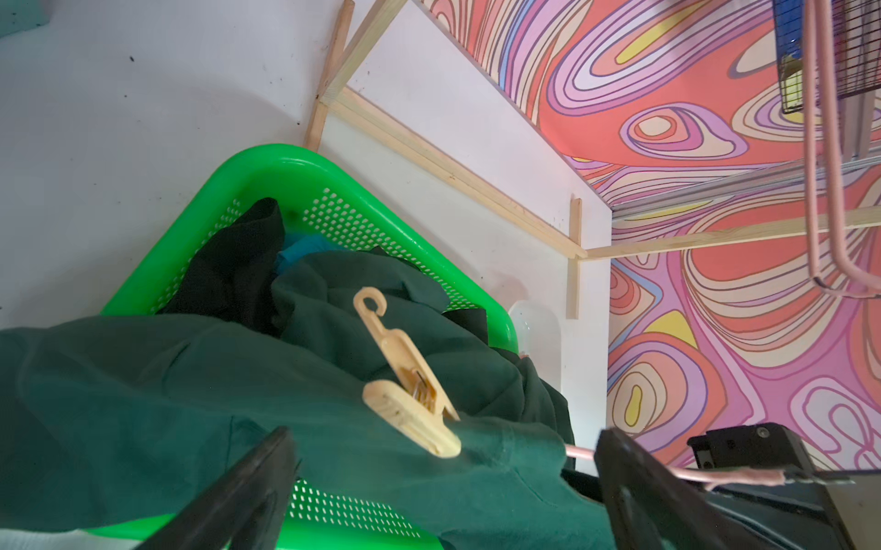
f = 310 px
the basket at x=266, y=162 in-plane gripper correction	Left 136mm / up 50mm.
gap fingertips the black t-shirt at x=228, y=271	228mm.
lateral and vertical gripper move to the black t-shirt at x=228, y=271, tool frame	Left 168mm / down 22mm.
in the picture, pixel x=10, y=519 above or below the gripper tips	Below.
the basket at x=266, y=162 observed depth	239mm.
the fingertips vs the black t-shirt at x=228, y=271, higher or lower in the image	Lower.
